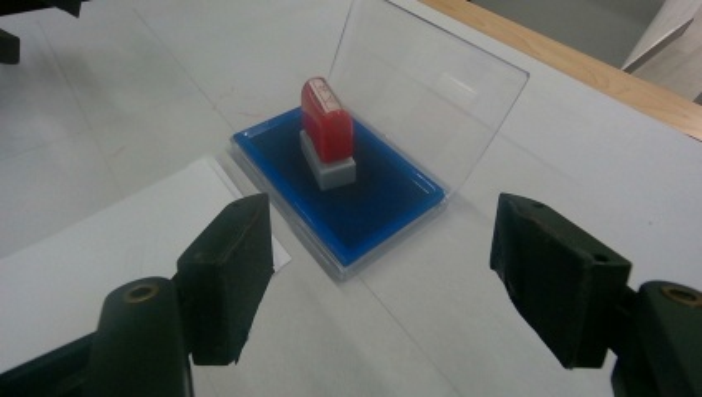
Measured point to point, the red stamp at x=328, y=129 and the blue box at x=373, y=217 are six centimetres apart.
In this image, the depth of the red stamp at x=328, y=129 is roughly twenty centimetres.
From the viewpoint of this photo, the blue box at x=373, y=217 is twenty-two centimetres away.
Along the camera's viewing axis, the point at x=696, y=262 is twenty-two centimetres out.
For the point at x=52, y=341 versus the point at x=396, y=174, closer to the camera is the point at x=52, y=341.
Measured in 3D, the distance from the point at x=396, y=174 to the point at x=315, y=376 is thirteen centimetres.
Of the point at x=588, y=356 and the point at x=315, y=376, the camera is closer to the point at x=588, y=356.
